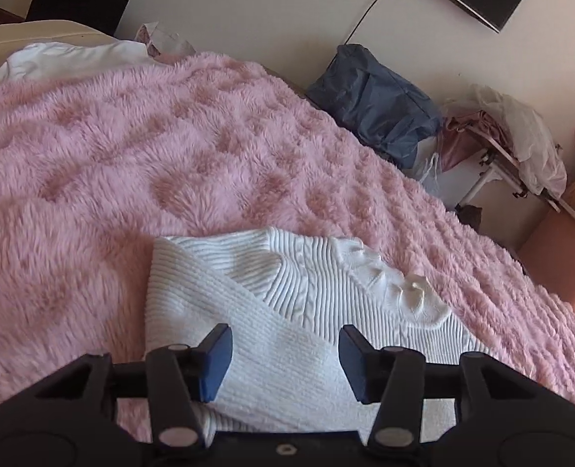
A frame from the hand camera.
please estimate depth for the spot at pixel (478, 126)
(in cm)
132 centimeters.
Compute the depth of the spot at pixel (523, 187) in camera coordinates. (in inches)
55 inches.
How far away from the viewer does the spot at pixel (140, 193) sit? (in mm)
289 millimeters.
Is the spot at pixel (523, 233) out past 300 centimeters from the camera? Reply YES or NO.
NO.
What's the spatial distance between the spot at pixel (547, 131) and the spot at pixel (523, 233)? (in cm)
66 centimeters.
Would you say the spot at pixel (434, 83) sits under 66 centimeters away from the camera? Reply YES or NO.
NO.
